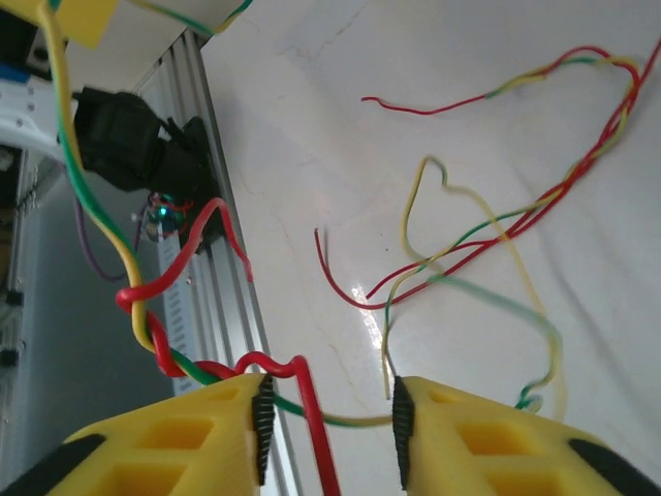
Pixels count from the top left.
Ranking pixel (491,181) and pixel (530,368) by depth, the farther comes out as pixel (491,181).
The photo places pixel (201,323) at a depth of 43.5 centimetres.
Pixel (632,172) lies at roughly 24.8 centimetres from the camera.
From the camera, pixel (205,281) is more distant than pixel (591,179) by 19.4 centimetres.
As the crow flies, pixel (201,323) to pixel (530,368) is 32.0 centimetres.
